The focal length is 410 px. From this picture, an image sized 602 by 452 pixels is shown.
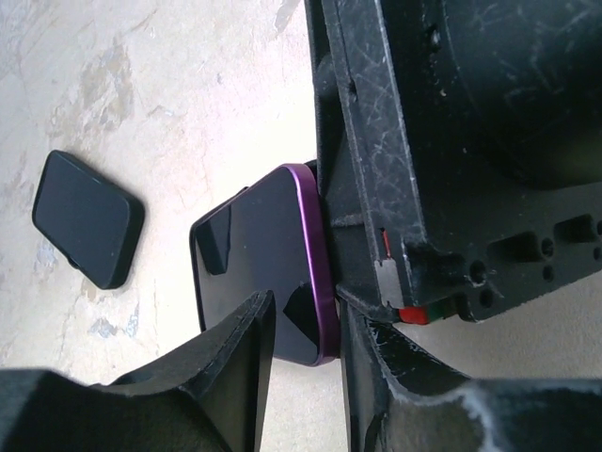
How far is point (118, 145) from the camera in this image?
0.339 metres

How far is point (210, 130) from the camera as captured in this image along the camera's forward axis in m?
0.275

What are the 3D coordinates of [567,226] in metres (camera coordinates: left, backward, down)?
(-0.058, -0.084, 0.000)

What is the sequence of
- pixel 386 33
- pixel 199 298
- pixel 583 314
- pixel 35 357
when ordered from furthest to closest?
pixel 35 357 > pixel 199 298 > pixel 583 314 > pixel 386 33

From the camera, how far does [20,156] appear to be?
1.474 ft

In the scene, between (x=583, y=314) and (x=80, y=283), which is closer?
(x=583, y=314)

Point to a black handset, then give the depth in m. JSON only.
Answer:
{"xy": [85, 217], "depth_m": 0.338}

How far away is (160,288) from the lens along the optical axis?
0.969 feet

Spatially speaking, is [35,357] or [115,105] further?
[35,357]

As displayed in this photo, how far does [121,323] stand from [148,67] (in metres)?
0.199

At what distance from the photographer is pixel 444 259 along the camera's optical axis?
0.068 meters

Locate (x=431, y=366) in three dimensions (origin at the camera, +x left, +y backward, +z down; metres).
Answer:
(-0.025, -0.076, 0.027)

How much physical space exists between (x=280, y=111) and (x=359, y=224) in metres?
0.147

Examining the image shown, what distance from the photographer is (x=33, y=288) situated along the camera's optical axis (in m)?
0.411

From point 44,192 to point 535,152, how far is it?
16.56 inches

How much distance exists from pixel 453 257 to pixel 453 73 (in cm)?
3.0

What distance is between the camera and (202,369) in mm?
78

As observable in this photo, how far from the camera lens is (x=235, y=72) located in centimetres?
26.5
